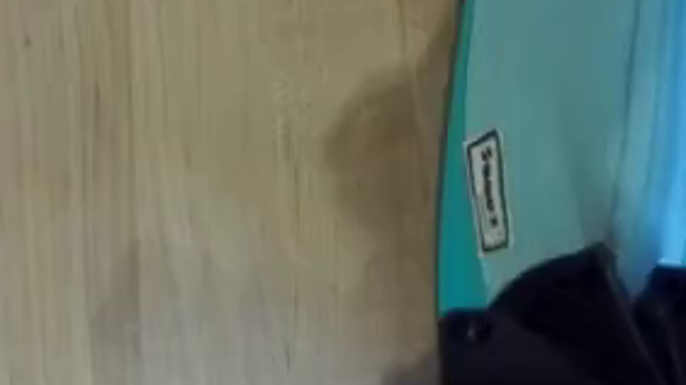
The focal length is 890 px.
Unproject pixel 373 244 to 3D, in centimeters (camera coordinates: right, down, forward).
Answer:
(1.0, 1.7, 28.3)

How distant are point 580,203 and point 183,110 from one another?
0.484 ft

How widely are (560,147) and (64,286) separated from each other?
16.1cm

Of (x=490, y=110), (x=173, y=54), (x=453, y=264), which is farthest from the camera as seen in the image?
(x=173, y=54)

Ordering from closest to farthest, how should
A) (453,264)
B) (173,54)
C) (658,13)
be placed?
1. (658,13)
2. (453,264)
3. (173,54)

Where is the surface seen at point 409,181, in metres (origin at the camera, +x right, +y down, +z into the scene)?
(0.022, -0.003, 0.289)

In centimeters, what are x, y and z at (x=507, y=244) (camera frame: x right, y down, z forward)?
(4.2, 1.3, 22.5)

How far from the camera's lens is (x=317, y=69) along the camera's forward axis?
303mm

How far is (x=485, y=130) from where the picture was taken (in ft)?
0.763

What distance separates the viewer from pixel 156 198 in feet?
0.952

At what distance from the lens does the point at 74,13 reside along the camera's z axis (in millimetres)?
313

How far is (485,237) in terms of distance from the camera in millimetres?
233

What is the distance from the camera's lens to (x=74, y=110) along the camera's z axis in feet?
0.988

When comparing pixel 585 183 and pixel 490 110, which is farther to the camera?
pixel 490 110

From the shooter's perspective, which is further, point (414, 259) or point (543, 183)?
point (414, 259)

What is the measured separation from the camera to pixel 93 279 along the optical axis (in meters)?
0.282

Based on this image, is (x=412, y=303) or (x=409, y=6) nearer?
(x=412, y=303)

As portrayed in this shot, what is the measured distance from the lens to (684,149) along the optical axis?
19.2 centimetres

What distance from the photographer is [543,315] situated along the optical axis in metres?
0.152

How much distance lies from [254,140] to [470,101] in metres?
0.085

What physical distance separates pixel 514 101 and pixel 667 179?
0.046 metres

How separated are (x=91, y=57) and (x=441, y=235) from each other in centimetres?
13.4

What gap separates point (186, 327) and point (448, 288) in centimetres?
8.2
